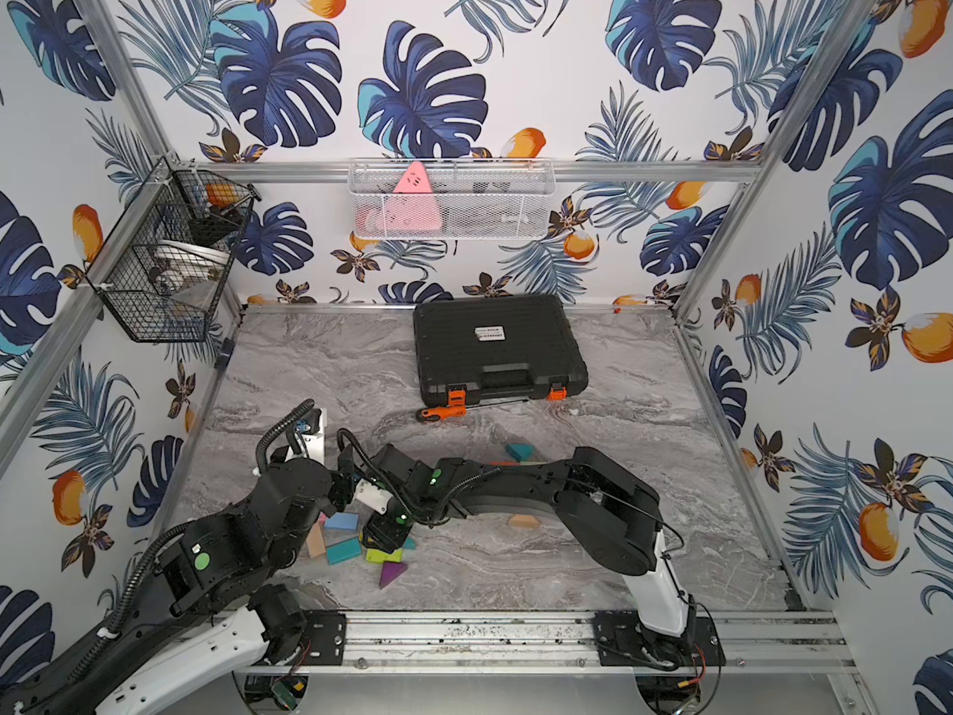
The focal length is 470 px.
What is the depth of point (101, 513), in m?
0.77
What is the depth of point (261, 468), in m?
0.48
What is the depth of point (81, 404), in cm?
73.0
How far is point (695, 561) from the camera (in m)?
0.84
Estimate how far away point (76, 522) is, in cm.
71.5
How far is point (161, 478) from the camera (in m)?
0.96
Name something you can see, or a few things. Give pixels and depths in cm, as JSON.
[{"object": "purple triangle block", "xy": [390, 571], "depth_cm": 81.6}, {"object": "black wire basket", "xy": [159, 275], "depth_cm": 84.9}, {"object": "black corner bracket", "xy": [229, 344], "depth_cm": 116.3}, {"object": "aluminium base rail", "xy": [377, 641], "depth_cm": 77.1}, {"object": "black plastic tool case", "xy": [473, 347], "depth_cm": 108.5}]
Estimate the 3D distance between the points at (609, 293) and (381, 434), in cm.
72.9
